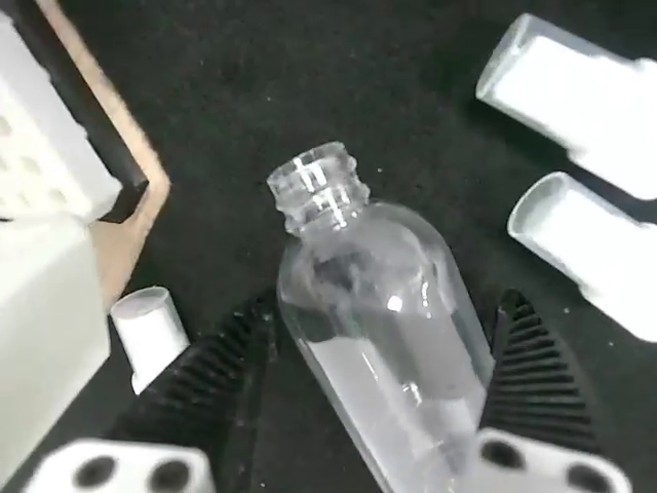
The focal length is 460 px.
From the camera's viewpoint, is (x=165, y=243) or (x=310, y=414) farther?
(x=310, y=414)

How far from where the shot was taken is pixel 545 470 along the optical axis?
7.1 centimetres

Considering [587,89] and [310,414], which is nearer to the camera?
[587,89]

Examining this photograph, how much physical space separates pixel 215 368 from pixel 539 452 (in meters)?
0.064

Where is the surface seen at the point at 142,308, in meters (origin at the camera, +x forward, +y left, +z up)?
(0.142, 0.055, -0.020)

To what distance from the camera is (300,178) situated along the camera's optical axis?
0.106 metres

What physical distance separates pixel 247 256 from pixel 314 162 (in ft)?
0.142

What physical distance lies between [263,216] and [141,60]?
0.049 m

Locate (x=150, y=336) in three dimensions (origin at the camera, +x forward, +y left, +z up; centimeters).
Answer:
(14.4, 5.3, -2.9)

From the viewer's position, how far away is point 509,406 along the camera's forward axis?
86 millimetres

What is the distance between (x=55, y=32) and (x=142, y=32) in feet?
0.073

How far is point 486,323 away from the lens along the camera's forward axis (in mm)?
139

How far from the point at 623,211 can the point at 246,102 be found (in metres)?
0.101

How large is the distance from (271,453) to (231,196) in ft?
0.328

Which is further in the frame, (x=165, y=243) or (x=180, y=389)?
(x=165, y=243)

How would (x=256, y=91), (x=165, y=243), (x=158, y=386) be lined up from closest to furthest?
(x=158, y=386)
(x=256, y=91)
(x=165, y=243)

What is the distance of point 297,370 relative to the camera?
0.154 m

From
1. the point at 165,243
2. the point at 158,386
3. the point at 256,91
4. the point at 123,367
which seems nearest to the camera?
the point at 158,386

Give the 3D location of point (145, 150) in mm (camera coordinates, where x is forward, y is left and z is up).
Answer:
(125, 48, 25)

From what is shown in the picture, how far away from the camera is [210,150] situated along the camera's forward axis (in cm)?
12.3

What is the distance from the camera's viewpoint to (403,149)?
0.390 ft

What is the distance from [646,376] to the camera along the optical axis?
14.6cm

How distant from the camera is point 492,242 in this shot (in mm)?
129
